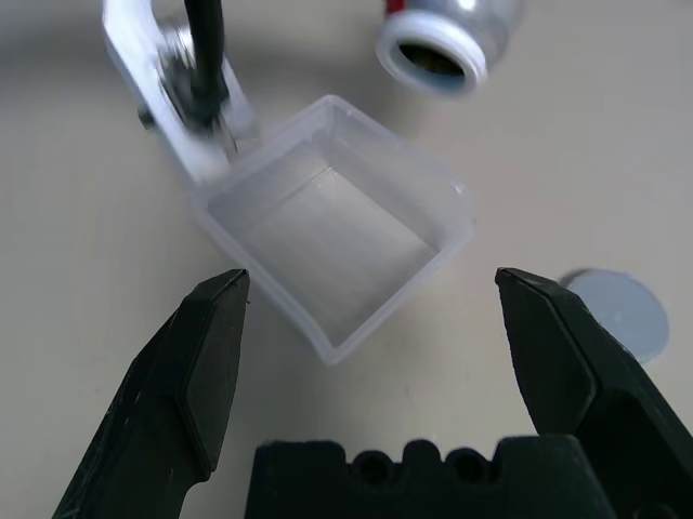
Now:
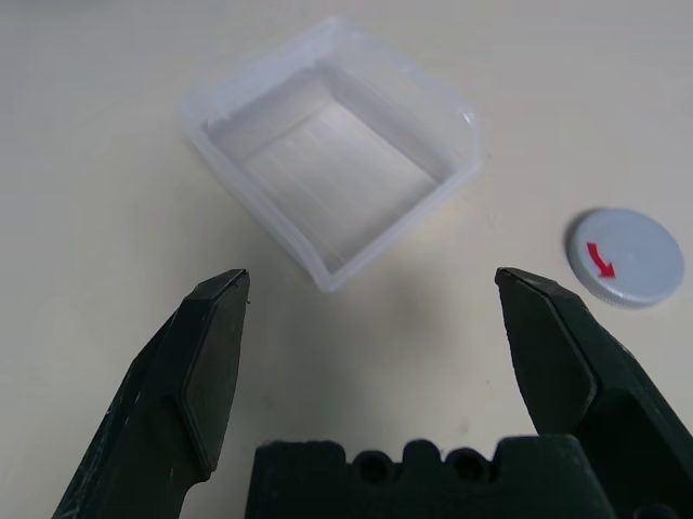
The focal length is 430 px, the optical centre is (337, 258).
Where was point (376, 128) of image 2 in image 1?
[371, 195]
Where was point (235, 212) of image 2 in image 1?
hidden
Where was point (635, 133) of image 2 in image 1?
[612, 195]
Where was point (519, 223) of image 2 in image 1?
hidden
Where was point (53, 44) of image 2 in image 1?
[53, 116]
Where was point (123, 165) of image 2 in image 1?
[125, 238]
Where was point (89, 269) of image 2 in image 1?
[93, 347]
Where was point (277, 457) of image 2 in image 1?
on the gripper
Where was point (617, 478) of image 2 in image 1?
on the gripper
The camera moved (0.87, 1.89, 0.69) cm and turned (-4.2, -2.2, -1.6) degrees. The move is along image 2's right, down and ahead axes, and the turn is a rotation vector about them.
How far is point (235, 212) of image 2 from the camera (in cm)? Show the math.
Match in image 1: hidden, so can't triangulate
Estimated depth: about 21.9 cm
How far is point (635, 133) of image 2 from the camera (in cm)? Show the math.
Match in image 1: (612, 195)
Lens distortion: small
Corrected for the turn = (612, 195) rotated by (4.2, 2.2, 1.6) degrees = (642, 169)
Parallax in y = 169 - 133 = 36 px
Pixels from centre = 169 - 258 = -89 px
Depth = (focal length * move down - pixels from centre * move ahead) / parallax = (430 * 1.89 - (-89) * 0.69) / 36 = (812.7 - (-61.41)) / 36 = 874.11 / 36 = 24.3 cm
